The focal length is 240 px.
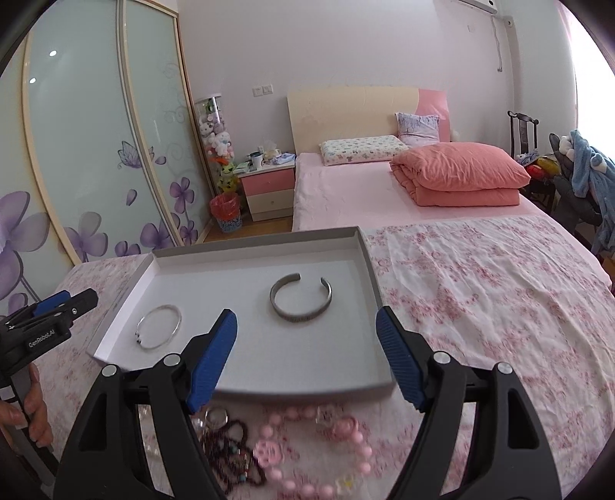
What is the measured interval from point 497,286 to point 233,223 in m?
1.937

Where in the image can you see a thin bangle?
[160,326]

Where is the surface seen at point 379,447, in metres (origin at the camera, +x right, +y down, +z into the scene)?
(0.052, 0.141, 0.120)

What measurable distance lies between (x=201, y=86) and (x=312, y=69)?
1014mm

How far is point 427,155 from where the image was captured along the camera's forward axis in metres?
0.963

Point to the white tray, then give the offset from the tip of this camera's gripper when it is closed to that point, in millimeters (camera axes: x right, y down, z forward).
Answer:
[369, 277], offset (64, -8, 112)

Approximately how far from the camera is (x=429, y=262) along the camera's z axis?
267 mm

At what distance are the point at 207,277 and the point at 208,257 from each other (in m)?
0.035

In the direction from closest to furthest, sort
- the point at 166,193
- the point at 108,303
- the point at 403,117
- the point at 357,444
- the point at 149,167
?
the point at 357,444 → the point at 108,303 → the point at 149,167 → the point at 166,193 → the point at 403,117

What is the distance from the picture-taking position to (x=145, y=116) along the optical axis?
1.128 metres

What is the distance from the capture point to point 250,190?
188.8 cm

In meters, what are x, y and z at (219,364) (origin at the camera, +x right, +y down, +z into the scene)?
(-0.036, 0.046, 0.084)

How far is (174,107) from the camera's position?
1.468 meters

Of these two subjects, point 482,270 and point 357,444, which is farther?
point 482,270

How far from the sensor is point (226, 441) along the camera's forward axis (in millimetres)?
129

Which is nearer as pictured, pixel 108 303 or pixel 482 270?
pixel 482 270

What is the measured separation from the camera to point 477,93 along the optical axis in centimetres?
157.1

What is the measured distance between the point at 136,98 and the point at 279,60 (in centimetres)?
122.4

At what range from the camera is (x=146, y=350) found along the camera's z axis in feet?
0.692
